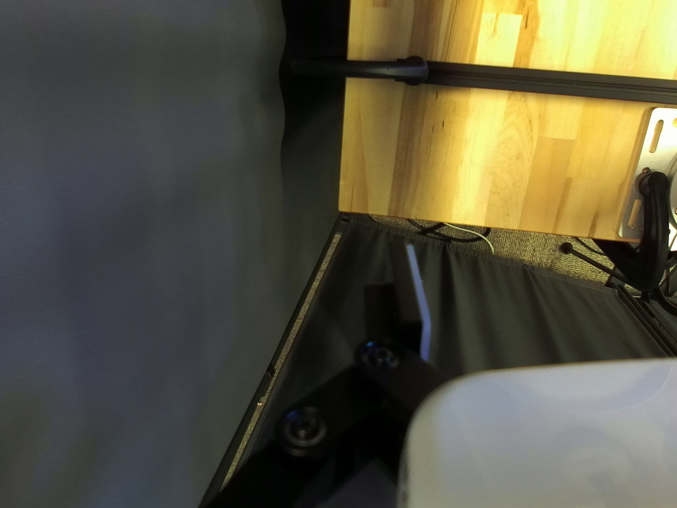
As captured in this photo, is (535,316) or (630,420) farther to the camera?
(535,316)

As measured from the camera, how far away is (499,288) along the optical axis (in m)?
1.083

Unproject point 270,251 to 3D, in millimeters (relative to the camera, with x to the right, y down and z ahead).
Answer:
(-90, -3, 667)

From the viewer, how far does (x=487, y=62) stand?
1.519 feet

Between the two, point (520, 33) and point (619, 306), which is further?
point (619, 306)

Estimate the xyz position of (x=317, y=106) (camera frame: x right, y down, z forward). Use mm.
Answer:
(-31, -219, 747)

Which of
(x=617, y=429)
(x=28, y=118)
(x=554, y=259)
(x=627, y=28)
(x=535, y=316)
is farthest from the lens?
(x=554, y=259)

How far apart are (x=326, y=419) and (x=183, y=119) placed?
0.375 meters

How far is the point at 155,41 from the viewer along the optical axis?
367mm

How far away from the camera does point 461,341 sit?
0.897 m

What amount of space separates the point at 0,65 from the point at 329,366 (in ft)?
1.850

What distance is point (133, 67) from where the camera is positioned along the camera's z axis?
34.5 cm

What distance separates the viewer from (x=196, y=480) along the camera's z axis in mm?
546

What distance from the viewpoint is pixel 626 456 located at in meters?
0.064

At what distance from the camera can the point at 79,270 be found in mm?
324

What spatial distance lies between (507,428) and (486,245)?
1178mm

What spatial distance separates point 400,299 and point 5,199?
9.56 inches

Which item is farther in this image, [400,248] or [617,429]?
[400,248]

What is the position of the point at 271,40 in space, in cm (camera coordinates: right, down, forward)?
(-7.4, -24.0, 56.7)

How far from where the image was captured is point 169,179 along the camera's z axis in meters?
0.408

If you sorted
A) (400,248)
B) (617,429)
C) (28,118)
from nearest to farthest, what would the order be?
(617,429) < (400,248) < (28,118)

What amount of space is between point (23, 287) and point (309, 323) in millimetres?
545

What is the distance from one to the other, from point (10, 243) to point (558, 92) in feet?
1.461
